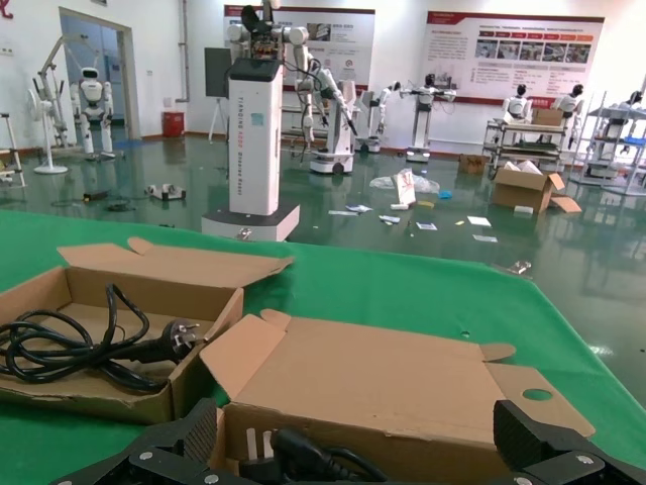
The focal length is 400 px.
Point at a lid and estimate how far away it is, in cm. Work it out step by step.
Position in the image: (194, 270)
Edge pixels: (63, 247), (269, 274)
Size in pixels = sqrt((269 - 63)**2 + (274 - 247)**2) = 208 px
Physical size ~ 29.8 cm
Depth = focal length * physical size / size in pixels = 400 * 29.8 / 208 = 57.3 cm
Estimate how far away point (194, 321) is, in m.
0.503
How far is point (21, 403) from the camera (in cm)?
34.3
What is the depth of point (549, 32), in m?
5.835
